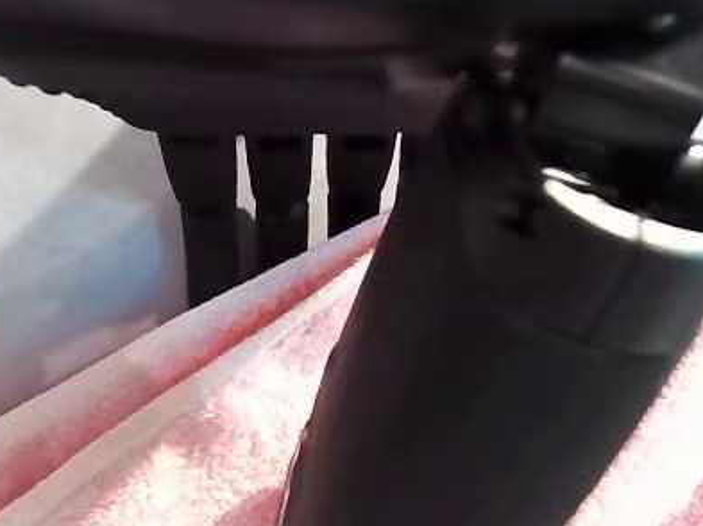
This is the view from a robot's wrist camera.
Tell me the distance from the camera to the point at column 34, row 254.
5.3 inches

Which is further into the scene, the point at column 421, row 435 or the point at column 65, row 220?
the point at column 65, row 220

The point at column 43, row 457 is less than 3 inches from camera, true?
no

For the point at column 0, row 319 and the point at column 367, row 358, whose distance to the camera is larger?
the point at column 0, row 319

